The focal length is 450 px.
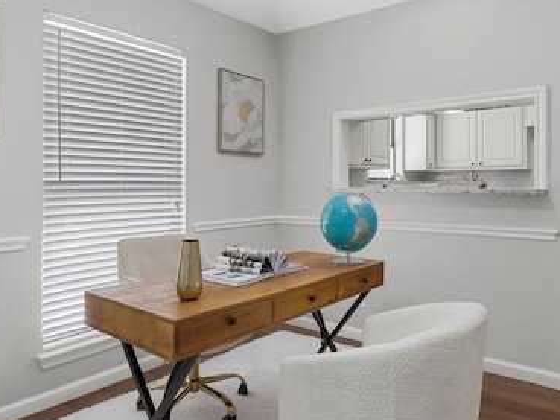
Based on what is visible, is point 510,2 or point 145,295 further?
point 510,2

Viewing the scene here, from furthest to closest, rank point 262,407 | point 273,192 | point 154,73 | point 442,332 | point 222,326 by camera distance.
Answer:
point 273,192 → point 154,73 → point 262,407 → point 222,326 → point 442,332

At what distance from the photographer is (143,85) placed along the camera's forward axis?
3.13 metres

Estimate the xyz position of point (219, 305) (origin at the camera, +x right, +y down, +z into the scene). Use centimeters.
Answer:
(-21, 34, 170)

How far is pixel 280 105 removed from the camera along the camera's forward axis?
4118 mm

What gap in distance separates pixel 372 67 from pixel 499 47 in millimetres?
979

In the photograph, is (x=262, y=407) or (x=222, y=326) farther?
(x=262, y=407)

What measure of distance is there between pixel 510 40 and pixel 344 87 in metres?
1.31

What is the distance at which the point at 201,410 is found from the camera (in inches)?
101

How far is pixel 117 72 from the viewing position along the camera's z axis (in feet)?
9.81

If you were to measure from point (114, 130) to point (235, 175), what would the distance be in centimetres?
106

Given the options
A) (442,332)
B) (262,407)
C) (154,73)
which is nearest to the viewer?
(442,332)

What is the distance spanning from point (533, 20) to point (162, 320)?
2.70 m

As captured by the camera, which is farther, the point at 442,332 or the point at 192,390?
the point at 192,390

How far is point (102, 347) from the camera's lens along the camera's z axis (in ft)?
9.69

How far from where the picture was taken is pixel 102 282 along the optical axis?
2.98 meters

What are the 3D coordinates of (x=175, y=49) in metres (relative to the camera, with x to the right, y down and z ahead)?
(-0.74, -1.16, 3.27)

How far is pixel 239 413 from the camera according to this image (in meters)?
2.51

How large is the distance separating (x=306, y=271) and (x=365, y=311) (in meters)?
1.47

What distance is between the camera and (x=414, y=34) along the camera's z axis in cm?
318

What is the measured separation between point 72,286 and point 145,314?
1411mm

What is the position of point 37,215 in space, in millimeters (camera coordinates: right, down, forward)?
(-1321, 19, 2648)

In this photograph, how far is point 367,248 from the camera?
351cm
